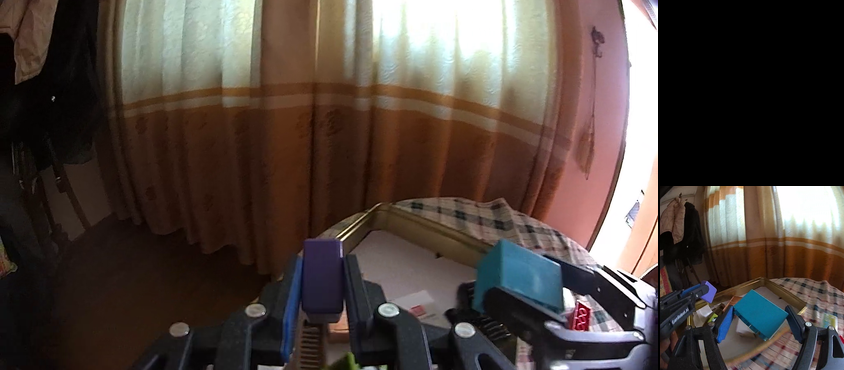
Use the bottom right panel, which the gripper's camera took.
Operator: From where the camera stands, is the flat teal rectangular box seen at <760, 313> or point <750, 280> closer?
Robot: The flat teal rectangular box seen at <760, 313>
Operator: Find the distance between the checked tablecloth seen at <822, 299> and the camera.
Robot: 23.6cm
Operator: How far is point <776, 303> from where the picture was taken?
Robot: 25.3cm
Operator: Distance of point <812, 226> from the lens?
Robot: 39.1cm
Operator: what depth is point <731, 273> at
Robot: 112.6cm
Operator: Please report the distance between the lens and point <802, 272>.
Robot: 57.6cm
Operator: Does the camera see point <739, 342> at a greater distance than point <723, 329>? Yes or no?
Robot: Yes
